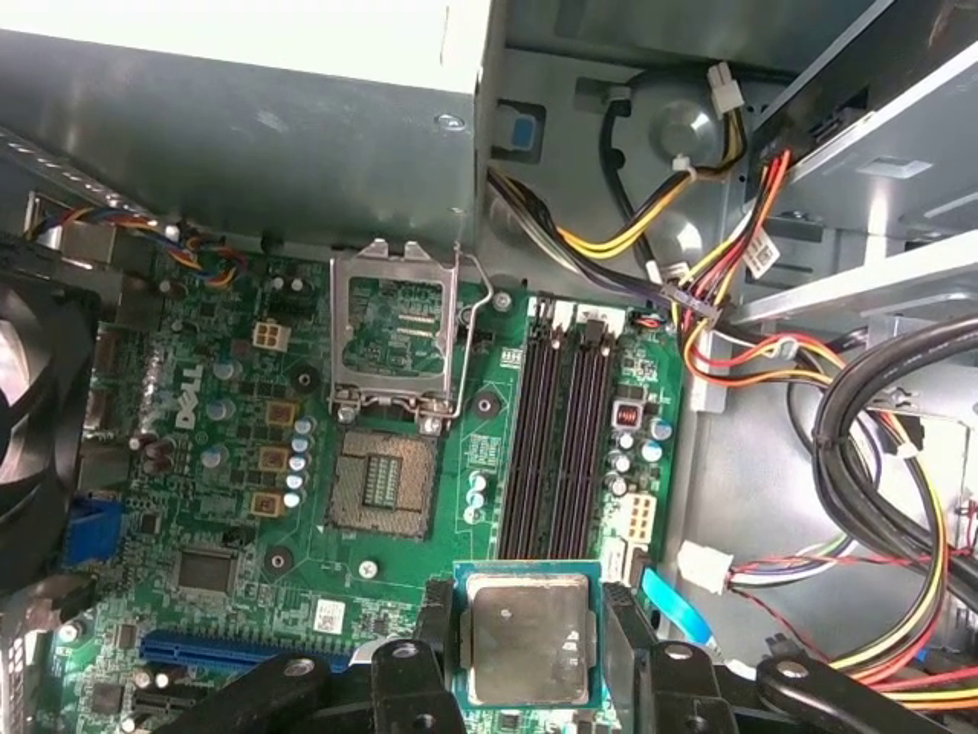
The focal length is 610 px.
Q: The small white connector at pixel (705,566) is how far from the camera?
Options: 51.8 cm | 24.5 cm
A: 24.5 cm
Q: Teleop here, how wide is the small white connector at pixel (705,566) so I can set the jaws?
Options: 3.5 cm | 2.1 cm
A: 2.1 cm
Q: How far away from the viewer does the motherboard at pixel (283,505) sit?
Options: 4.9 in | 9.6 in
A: 9.6 in
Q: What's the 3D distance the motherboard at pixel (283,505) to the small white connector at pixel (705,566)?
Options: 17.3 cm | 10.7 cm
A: 17.3 cm
